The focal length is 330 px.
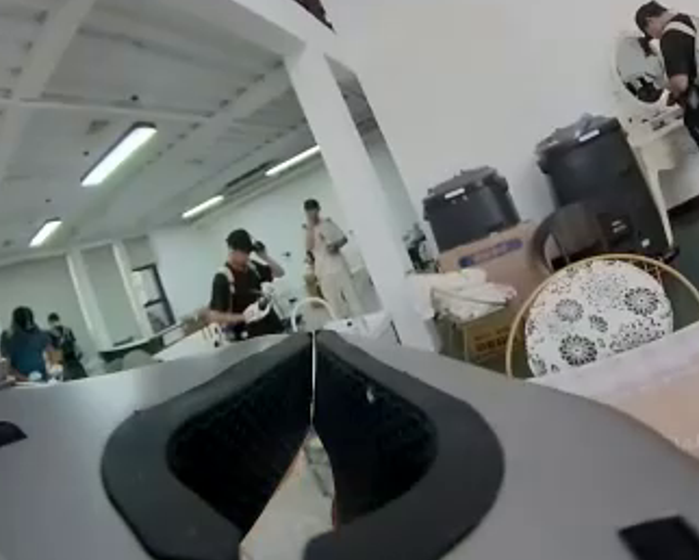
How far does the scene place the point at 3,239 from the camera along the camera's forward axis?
2990 mm

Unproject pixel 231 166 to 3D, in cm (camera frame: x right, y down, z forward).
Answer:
(-171.7, -159.6, 433.7)

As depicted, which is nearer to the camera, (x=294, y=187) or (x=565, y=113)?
(x=565, y=113)

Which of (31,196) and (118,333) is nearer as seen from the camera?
(31,196)

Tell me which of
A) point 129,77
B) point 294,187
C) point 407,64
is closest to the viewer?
point 129,77

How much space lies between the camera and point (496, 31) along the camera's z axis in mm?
2081

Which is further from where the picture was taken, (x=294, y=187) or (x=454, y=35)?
(x=294, y=187)

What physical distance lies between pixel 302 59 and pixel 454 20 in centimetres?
143.7

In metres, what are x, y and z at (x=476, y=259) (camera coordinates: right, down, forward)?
(0.741, -0.097, 1.913)

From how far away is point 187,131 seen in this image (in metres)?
2.848

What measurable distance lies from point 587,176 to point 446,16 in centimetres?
179.0

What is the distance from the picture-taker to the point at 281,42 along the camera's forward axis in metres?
1.630

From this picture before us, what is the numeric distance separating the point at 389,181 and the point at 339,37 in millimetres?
2285

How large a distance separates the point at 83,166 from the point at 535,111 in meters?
4.174

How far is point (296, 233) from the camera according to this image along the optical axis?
5014 mm

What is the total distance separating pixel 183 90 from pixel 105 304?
3.929 m

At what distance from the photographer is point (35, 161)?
1.998 meters

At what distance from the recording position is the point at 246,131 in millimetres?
3483

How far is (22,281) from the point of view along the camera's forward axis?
356.0cm

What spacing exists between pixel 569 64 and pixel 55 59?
3.476 m

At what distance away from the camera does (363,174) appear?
2.029 meters

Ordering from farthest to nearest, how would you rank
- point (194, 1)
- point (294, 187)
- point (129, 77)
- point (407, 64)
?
point (294, 187) → point (407, 64) → point (129, 77) → point (194, 1)

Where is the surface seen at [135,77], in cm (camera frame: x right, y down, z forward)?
(-147.8, -131.6, 165.2)
